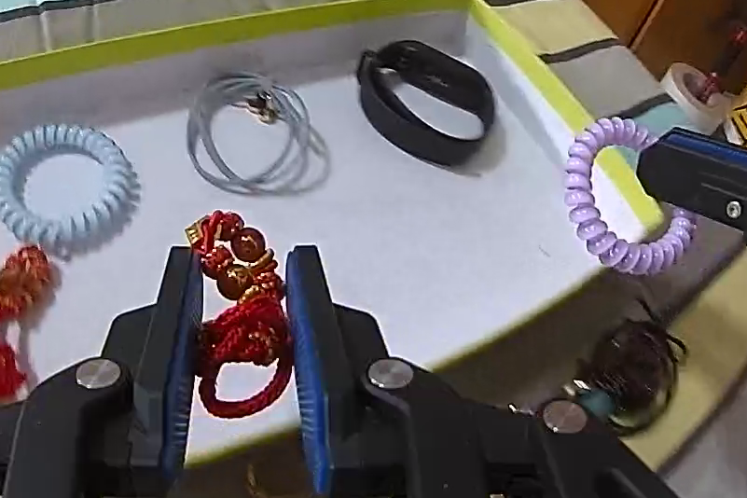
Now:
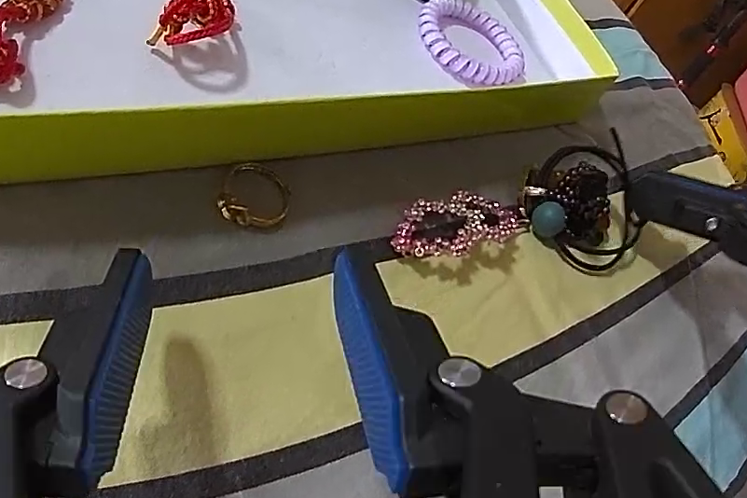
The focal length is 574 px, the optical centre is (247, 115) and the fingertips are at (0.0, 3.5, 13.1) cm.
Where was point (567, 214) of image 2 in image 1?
[616, 402]
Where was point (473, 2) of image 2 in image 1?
[504, 154]
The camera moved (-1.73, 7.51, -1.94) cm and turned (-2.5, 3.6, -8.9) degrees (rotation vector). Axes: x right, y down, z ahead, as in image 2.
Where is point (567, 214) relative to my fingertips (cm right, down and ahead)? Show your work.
Match in image 1: (616, 402)
Lens distortion: too large to triangulate
Depth by eye: about 19.0 cm
Right of the camera: about 12.0 cm
Down from the camera: about 3.7 cm
Offset = (right, down, depth) - fingertips = (12.0, 3.7, 19.0) - (0.0, 3.5, 13.1) = (12.0, 0.2, 5.9) cm
Would closing now pinch that exact spot? no
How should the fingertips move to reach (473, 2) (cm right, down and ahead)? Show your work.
Match in image 1: (504, 154)
Lens distortion: too large to triangulate
Depth by eye: about 27.6 cm
Right of the camera: about 11.6 cm
Down from the camera: about -5.8 cm
Offset = (right, down, depth) - fingertips = (11.6, -5.8, 27.6) - (0.0, 3.5, 13.1) = (11.6, -9.3, 14.5) cm
Would closing now pinch that exact spot? no
